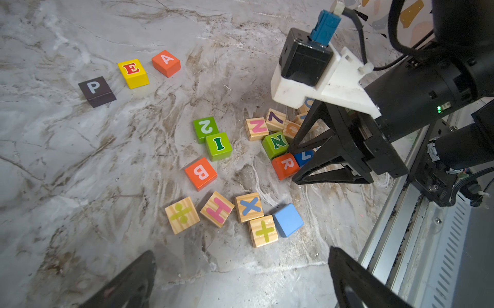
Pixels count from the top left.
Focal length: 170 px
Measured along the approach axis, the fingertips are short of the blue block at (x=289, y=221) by 10.0 centimetres.
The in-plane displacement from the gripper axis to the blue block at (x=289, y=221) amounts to 5.7 centimetres to the right and 7.6 centimetres down.
